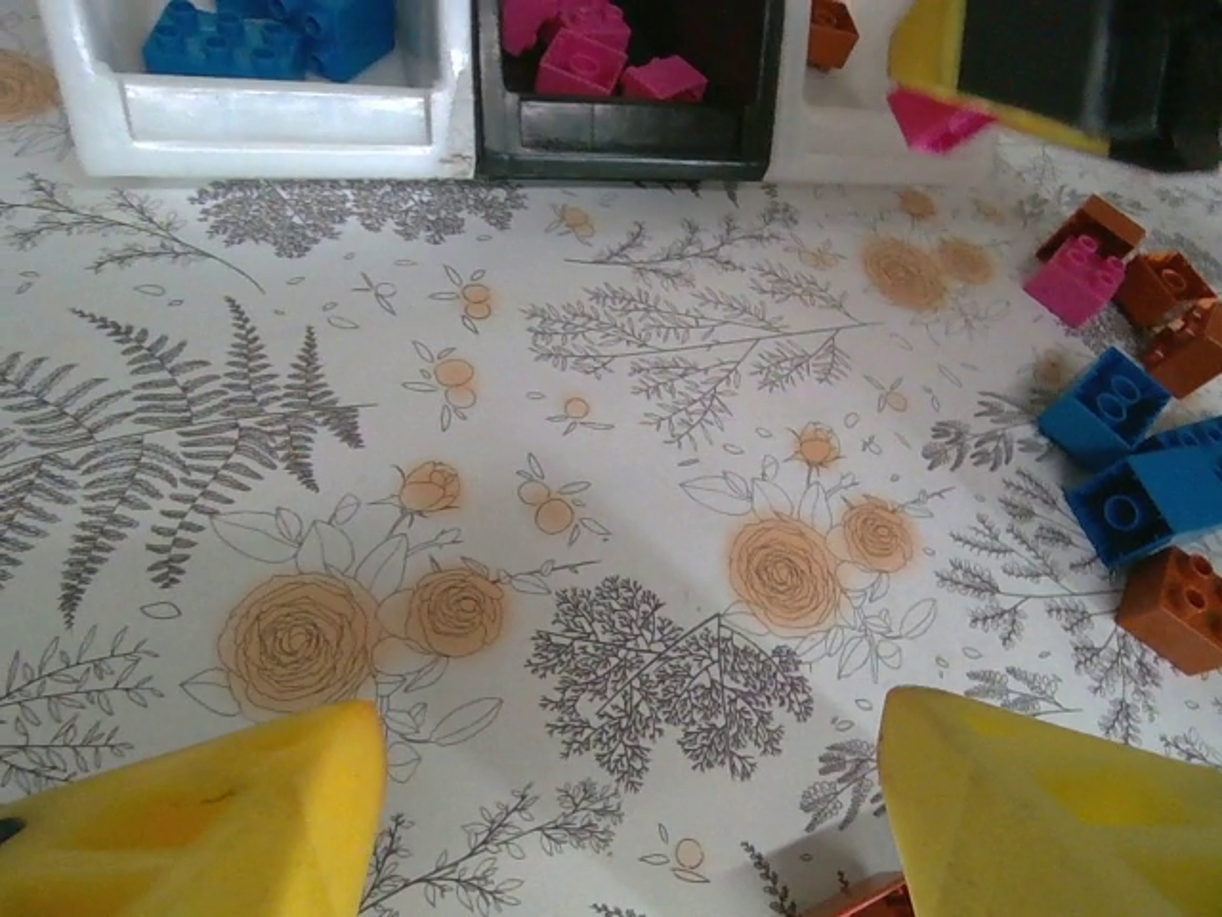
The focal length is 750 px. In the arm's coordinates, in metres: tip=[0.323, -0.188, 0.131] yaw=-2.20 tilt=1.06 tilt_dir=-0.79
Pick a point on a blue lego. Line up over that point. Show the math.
Blue lego: pixel (1100, 419)
Going straight down, the gripper lands at: (511, 841)
Error right in the picture ≈ 0.221 m
Error up in the picture ≈ 0.152 m
Picture right, in the arm's axes = (cos(yaw), sin(yaw)) = (cos(-2.20), sin(-2.20)) = (-0.589, -0.808)
Picture up, in the arm's axes = (-sin(yaw), cos(yaw)) = (0.808, -0.589)
Move = error right · picture right + error up · picture up = 0.221 · (-0.589, -0.808) + 0.152 · (0.808, -0.589) = (-0.007, -0.268) m
New position = tip + move = (0.323, -0.188) + (-0.007, -0.268) = (0.316, -0.456) m
Length of the move = √((-0.007)² + (-0.268)²) = 0.268 m
Lined up to begin with (within 0.02 m)? 0.268 ≥ 0.02, so no
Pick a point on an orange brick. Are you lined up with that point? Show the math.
Orange brick: pixel (1173, 591)
Going straight down, the gripper lands at: (511, 841)
Error right in the picture ≈ 0.221 m
Error up in the picture ≈ 0.079 m
Picture right, in the arm's axes = (cos(yaw), sin(yaw)) = (cos(-2.20), sin(-2.20)) = (-0.589, -0.808)
Picture up, in the arm's axes = (-sin(yaw), cos(yaw)) = (0.808, -0.589)
Move = error right · picture right + error up · picture up = 0.221 · (-0.589, -0.808) + 0.079 · (0.808, -0.589) = (-0.066, -0.225) m
New position = tip + move = (0.323, -0.188) + (-0.066, -0.225) = (0.257, -0.413) m
Length of the move = √((-0.066)² + (-0.225)²) = 0.234 m
Lined up (within 0.02 m)? 0.234 ≥ 0.02, so no
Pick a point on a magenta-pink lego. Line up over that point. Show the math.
Magenta-pink lego: pixel (1075, 285)
Going straight down, the gripper lands at: (511, 841)
Error right in the picture ≈ 0.241 m
Error up in the picture ≈ 0.231 m
Picture right, in the arm's axes = (cos(yaw), sin(yaw)) = (cos(-2.20), sin(-2.20)) = (-0.589, -0.808)
Picture up, in the arm's axes = (-sin(yaw), cos(yaw)) = (0.808, -0.589)
Move = error right · picture right + error up · picture up = 0.241 · (-0.589, -0.808) + 0.231 · (0.808, -0.589) = (0.045, -0.331) m
New position = tip + move = (0.323, -0.188) + (0.045, -0.331) = (0.368, -0.519) m
Length of the move = √(0.045² + (-0.331)²) = 0.334 m
Lined up to begin with (within 0.02 m)? 0.334 ≥ 0.02, so no
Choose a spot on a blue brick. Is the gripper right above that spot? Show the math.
Blue brick: pixel (1152, 501)
Going straight down, the gripper lands at: (511, 841)
Error right in the picture ≈ 0.221 m
Error up in the picture ≈ 0.111 m
Picture right, in the arm's axes = (cos(yaw), sin(yaw)) = (cos(-2.20), sin(-2.20)) = (-0.589, -0.808)
Picture up, in the arm's axes = (-sin(yaw), cos(yaw)) = (0.808, -0.589)
Move = error right · picture right + error up · picture up = 0.221 · (-0.589, -0.808) + 0.111 · (0.808, -0.589) = (-0.040, -0.244) m
New position = tip + move = (0.323, -0.188) + (-0.040, -0.244) = (0.283, -0.432) m
Length of the move = √((-0.040)² + (-0.244)²) = 0.247 m
Lined up (within 0.02 m)? 0.247 ≥ 0.02, so no
